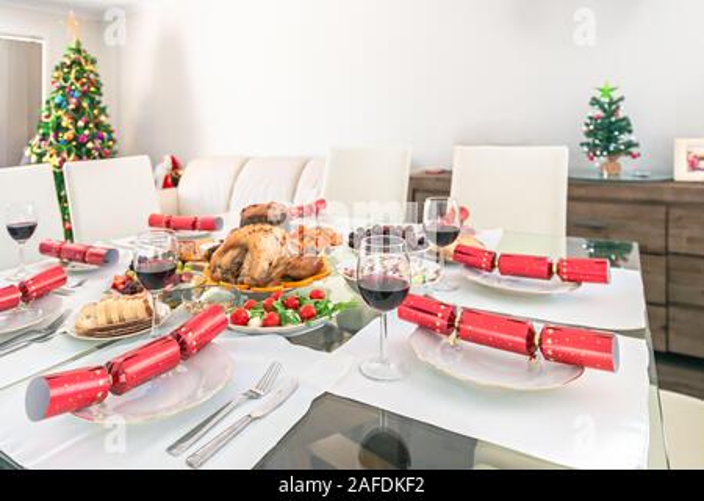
Would the red christmas cracker @ x=515, y=334 make it through a 6.9 centimetres-wide passage? Reply YES or NO. Answer: YES
I'd like to know the width of the wine glass @ x=382, y=291. A rough figure will do. Don't use digits. Answer: Six centimetres
From end to end, how long is the red christmas cracker @ x=515, y=334? A rough figure will do. Don't use digits. Answer: Twenty-nine centimetres
